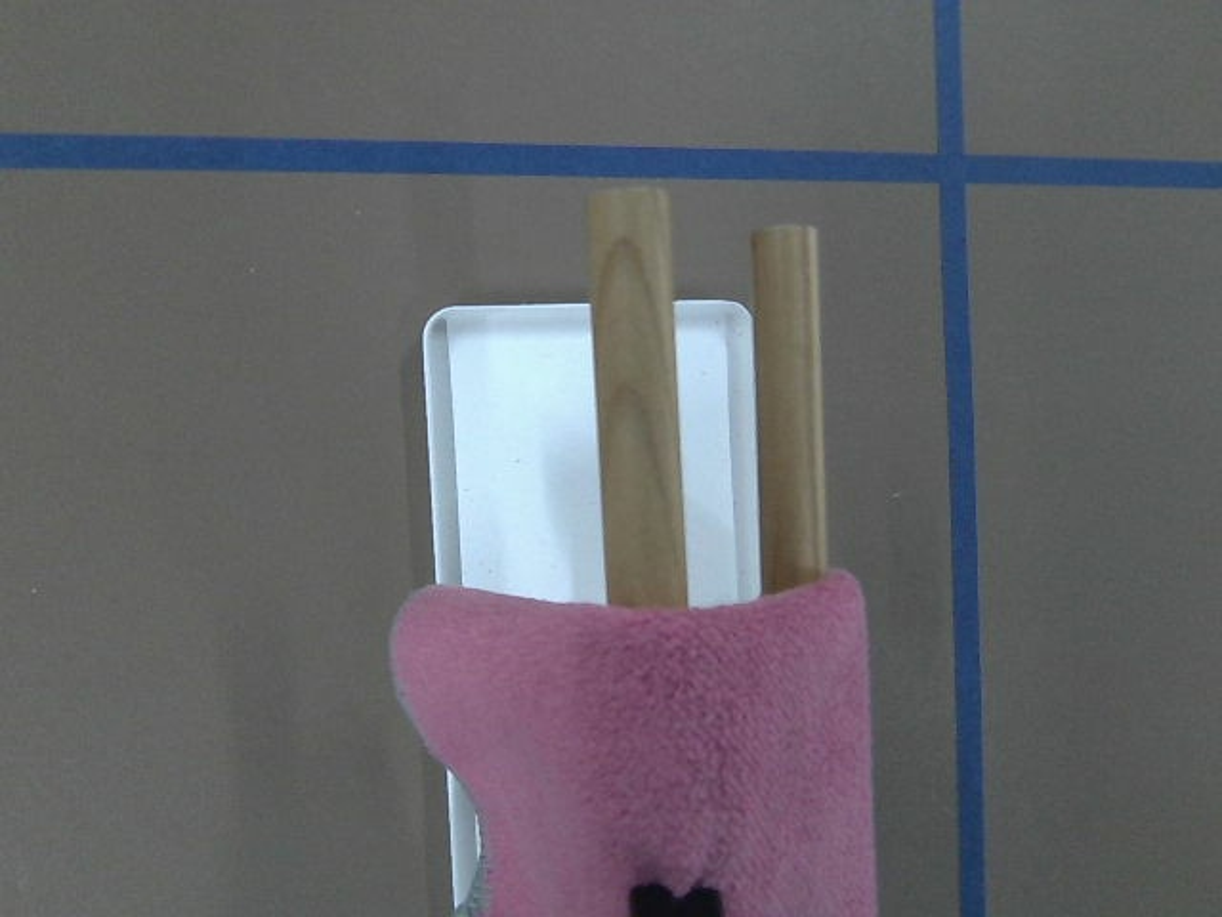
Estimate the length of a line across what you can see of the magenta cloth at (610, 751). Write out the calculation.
True span ≈ 8.3 cm
Opposite edges: (437, 757), (868, 743)
Span in the image = √((868 − 437)² + (757 − 743)²) = 431 px
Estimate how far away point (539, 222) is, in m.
0.283
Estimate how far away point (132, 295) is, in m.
0.260
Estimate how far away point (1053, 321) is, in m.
0.321
